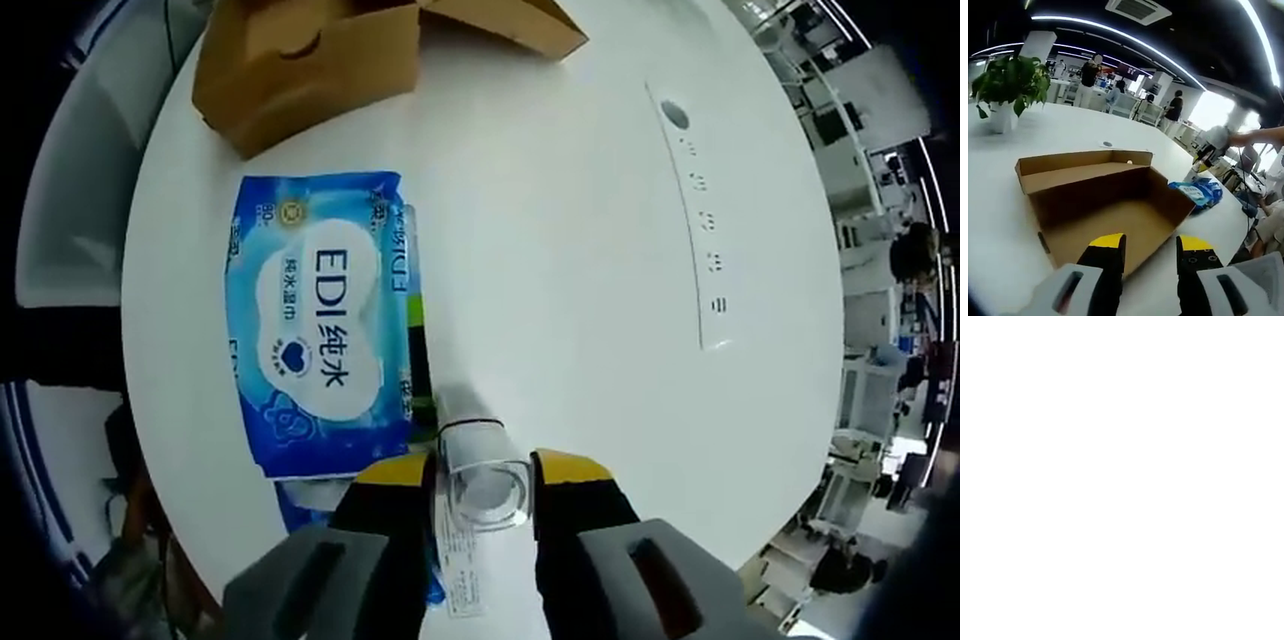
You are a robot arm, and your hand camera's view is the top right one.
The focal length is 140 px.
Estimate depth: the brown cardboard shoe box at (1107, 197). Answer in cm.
30.0 cm.
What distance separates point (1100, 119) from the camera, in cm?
87.1 cm.
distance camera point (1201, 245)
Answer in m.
0.074 m.
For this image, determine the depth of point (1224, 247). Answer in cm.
26.8 cm.
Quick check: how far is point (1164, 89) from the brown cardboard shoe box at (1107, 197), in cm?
606.7 cm.
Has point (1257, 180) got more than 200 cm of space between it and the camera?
Nope.
